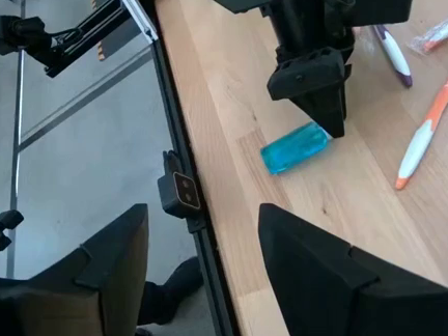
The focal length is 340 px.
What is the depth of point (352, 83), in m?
0.37
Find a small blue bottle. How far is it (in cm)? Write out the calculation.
Position in the image: (305, 141)
Edges: (287, 134), (302, 160)
Span in pixels = √((302 − 287)² + (160 − 134)²) = 30 px
True span ≈ 3.4 cm
Depth = focal length × true span / span in pixels = 340 × 3.4 / 30 = 38.5 cm
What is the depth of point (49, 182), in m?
2.08
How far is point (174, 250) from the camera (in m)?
1.43
